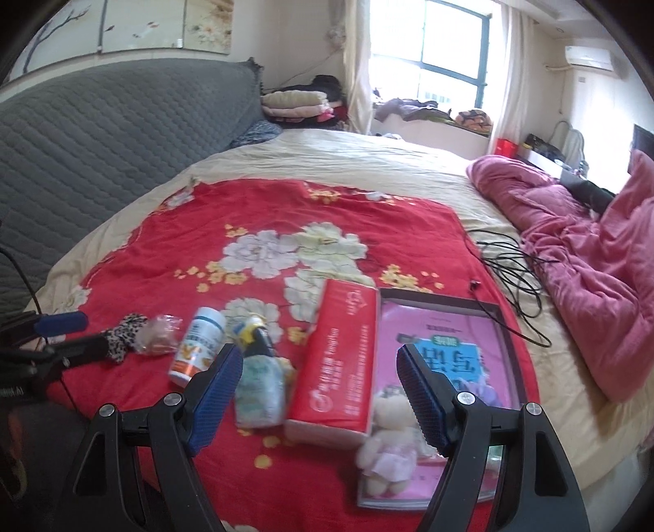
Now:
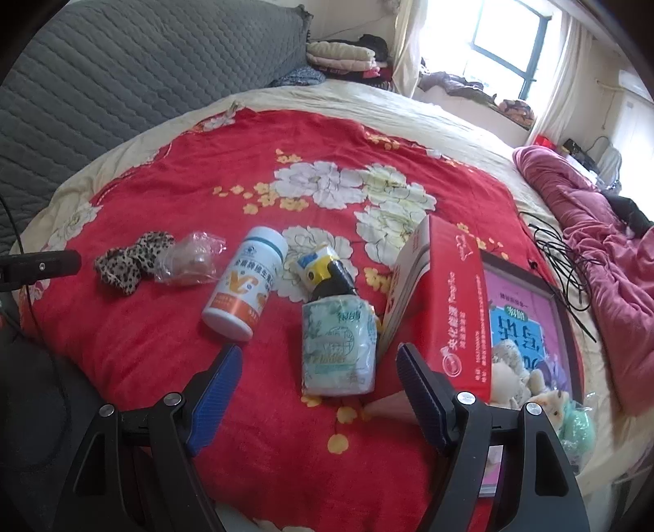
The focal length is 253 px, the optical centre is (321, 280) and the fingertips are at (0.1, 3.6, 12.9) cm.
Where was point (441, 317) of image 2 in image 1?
[317, 367]
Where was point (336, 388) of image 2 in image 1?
[257, 422]
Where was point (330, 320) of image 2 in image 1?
[248, 373]
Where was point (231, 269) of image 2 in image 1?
[184, 342]
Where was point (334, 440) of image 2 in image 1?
[260, 459]
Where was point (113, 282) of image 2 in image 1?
[107, 354]
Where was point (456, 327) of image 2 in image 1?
[330, 374]
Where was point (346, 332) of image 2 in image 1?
[259, 382]
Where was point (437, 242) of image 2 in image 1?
[327, 303]
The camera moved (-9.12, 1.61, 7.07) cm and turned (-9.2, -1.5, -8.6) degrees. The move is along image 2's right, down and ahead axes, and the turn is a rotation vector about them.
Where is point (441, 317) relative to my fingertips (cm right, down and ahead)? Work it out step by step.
In image 1: (317, 367)
Lens distortion: too large to triangulate
Estimated depth ≈ 16.0 cm
Right of the camera ≈ 8.3 cm
Down from the camera ≈ 2.6 cm
From the fingertips = (right, down, depth) - fingertips = (8.3, 2.6, 16.0) - (0.1, 3.6, 12.9) = (8.2, -1.0, 3.1) cm
If I closed now, would that point be between the fingertips? no
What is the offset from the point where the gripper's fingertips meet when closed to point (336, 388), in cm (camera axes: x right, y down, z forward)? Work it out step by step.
In image 1: (257, 422)
Lens distortion: too large to triangulate
Estimated depth ≈ 18.0 cm
Right of the camera ≈ 1.1 cm
Down from the camera ≈ 8.3 cm
From the fingertips = (right, down, depth) - fingertips = (1.1, 8.3, 18.0) - (0.1, 3.6, 12.9) = (1.0, 4.7, 5.1) cm
If I closed now, would that point be between the fingertips? no
